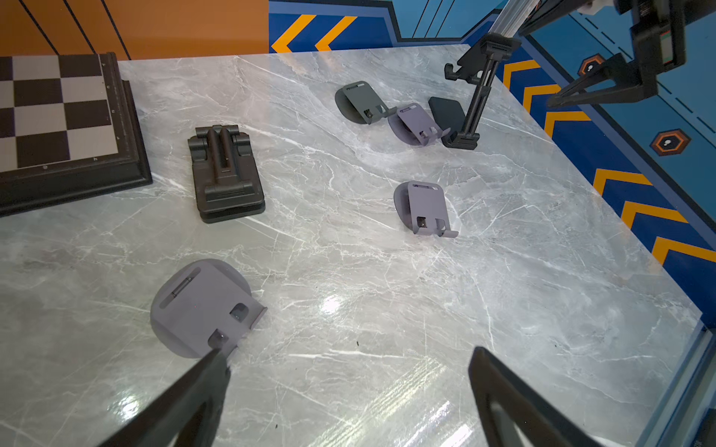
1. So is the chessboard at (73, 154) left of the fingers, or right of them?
Left for the chessboard at (73, 154).
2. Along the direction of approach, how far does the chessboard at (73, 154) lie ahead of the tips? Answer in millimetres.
174 millimetres along the approach axis.
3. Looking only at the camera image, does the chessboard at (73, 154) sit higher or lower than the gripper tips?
The chessboard at (73, 154) is higher in the camera image.
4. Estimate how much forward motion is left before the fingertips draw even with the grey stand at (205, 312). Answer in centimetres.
The grey stand at (205, 312) is 10.1 centimetres ahead.
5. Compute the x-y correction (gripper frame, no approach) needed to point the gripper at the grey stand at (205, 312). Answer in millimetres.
You'd move 128 millimetres left and 81 millimetres down.
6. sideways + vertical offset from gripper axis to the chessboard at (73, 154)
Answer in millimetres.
It's 260 millimetres left and 33 millimetres up.
